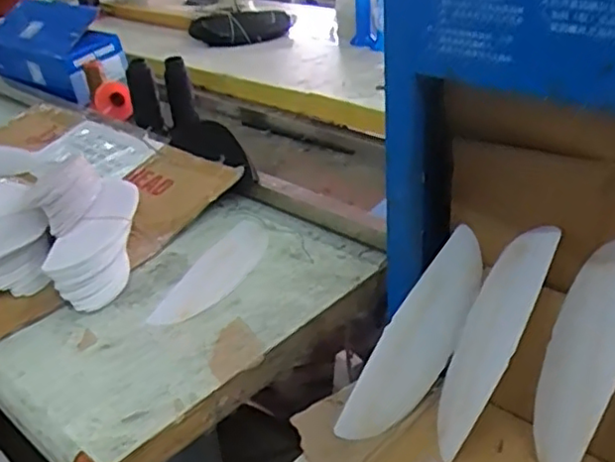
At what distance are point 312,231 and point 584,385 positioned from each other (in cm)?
39.4

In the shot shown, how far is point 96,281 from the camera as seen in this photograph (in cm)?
72.2

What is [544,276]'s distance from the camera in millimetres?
538

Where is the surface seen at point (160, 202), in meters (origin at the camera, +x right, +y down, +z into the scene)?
(-0.202, -0.039, 0.891)

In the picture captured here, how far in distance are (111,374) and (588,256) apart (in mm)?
446

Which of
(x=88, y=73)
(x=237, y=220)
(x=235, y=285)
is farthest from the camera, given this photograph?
(x=88, y=73)

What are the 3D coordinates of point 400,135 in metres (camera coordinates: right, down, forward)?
(0.076, -0.078, 0.532)

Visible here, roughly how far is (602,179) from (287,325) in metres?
0.328

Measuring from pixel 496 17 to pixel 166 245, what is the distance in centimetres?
53.0

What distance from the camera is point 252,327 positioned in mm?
680

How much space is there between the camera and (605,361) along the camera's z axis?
0.521 meters

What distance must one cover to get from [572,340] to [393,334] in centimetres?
15.4

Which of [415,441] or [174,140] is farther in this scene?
[174,140]

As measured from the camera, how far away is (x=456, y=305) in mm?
612

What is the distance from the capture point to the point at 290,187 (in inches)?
34.77

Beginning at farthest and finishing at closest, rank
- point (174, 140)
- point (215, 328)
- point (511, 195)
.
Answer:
point (174, 140)
point (215, 328)
point (511, 195)

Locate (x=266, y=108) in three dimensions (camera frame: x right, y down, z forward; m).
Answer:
(-0.071, -0.211, 1.119)

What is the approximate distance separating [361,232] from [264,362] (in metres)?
0.234

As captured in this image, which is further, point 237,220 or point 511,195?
point 237,220

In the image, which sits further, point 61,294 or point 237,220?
point 237,220

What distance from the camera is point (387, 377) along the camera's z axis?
0.607 m

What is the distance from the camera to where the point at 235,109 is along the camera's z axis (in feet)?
3.702

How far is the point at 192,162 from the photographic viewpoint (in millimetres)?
944
